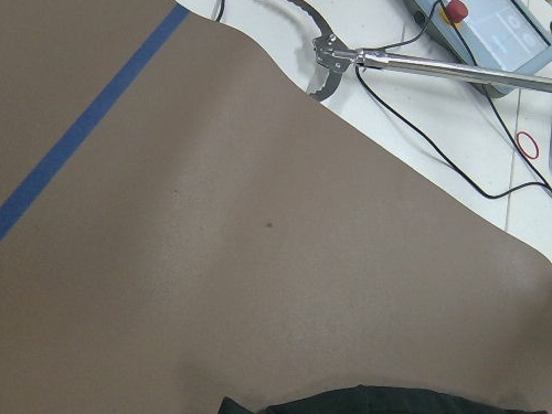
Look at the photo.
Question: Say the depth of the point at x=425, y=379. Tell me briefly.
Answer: The camera is separated from the point at x=425, y=379 by 323 millimeters.

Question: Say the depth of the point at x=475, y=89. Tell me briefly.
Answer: The camera is separated from the point at x=475, y=89 by 698 millimeters.

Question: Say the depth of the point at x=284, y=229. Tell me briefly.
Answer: The camera is separated from the point at x=284, y=229 by 319 millimeters.

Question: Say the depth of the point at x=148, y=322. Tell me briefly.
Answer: The camera is separated from the point at x=148, y=322 by 256 millimeters.

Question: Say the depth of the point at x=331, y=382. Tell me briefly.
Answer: The camera is separated from the point at x=331, y=382 by 291 millimeters.

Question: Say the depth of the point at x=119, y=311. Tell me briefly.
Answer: The camera is separated from the point at x=119, y=311 by 251 millimeters.

